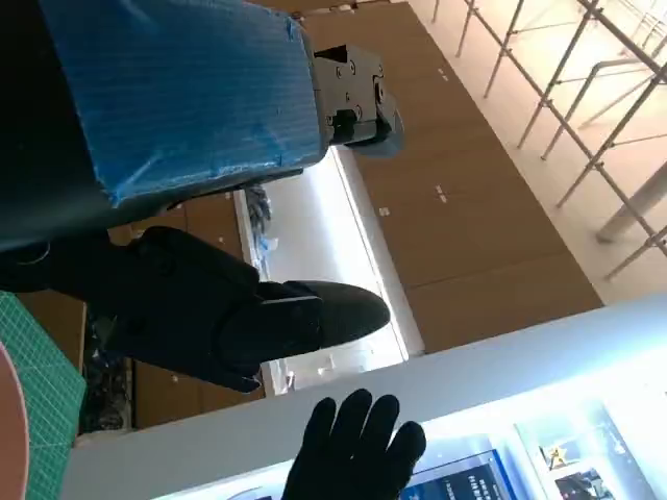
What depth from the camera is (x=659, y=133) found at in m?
2.408

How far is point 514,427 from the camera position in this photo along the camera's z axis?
0.975 metres

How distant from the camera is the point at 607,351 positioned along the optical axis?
102.7cm

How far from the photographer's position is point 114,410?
139.7 centimetres

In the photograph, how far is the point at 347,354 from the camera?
1.911 m

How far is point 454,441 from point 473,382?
0.170m

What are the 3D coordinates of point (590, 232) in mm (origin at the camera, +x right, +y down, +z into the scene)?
(1430, -110, 2244)

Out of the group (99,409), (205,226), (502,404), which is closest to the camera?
(502,404)

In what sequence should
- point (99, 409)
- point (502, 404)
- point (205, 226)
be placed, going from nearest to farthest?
point (502, 404)
point (99, 409)
point (205, 226)

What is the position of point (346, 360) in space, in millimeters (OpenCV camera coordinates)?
(67, 503, 1900)

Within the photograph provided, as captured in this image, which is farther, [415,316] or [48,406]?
[415,316]

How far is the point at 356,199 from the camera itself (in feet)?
7.060

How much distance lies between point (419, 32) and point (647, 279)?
1997 millimetres

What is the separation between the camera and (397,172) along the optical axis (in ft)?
7.021

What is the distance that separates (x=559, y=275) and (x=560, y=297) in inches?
4.22

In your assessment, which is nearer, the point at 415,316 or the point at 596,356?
the point at 596,356

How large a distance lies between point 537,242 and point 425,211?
1.747ft

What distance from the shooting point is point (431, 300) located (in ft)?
5.888

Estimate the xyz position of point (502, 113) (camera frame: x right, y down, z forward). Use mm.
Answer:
(1113, -911, 2649)

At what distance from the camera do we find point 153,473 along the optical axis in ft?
3.141

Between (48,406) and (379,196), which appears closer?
(48,406)

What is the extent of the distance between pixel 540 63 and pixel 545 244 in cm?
155.5

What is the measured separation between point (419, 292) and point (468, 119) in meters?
1.112
